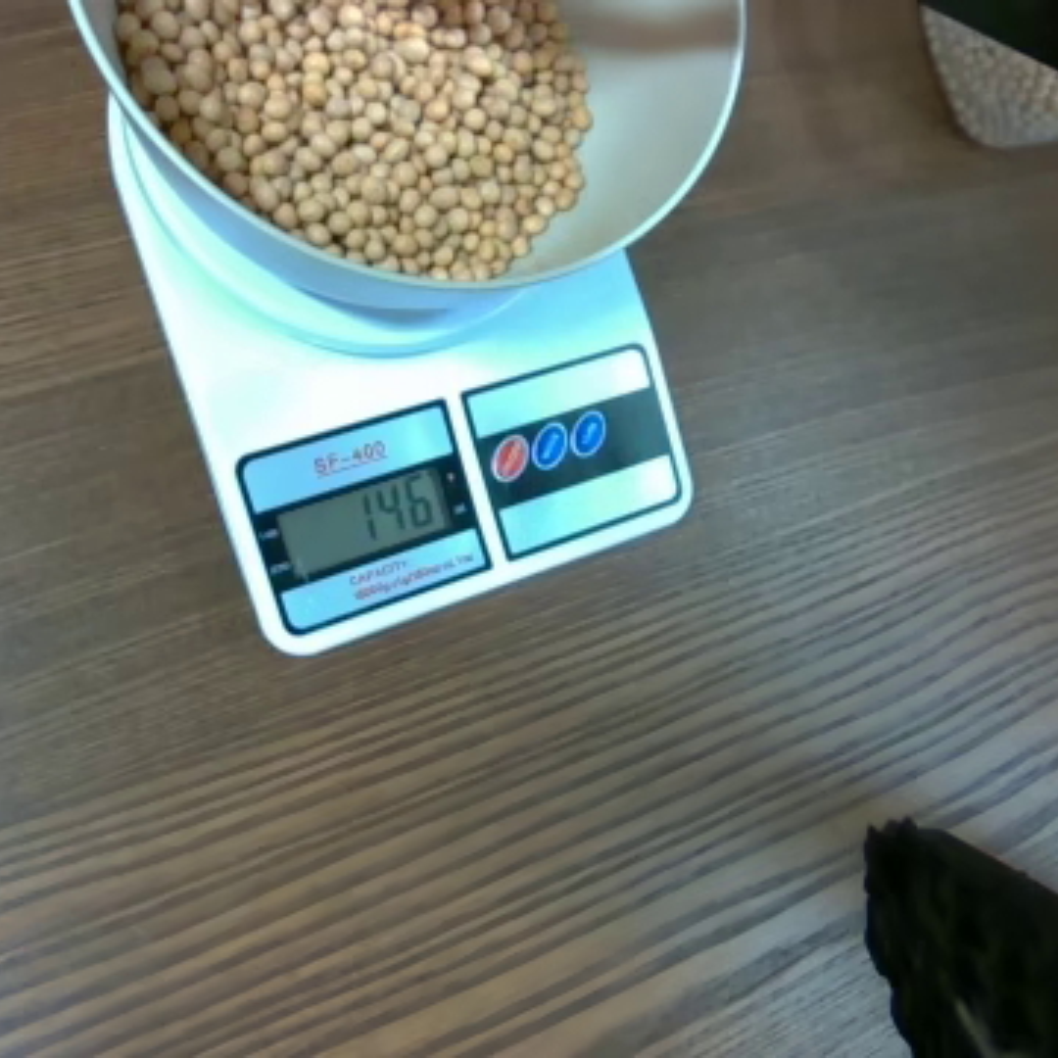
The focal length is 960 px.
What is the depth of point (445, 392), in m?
0.298
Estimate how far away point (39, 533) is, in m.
0.280
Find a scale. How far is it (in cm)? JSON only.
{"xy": [442, 445], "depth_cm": 29.8}
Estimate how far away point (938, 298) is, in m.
0.384
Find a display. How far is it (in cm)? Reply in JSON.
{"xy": [377, 515], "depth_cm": 29.1}
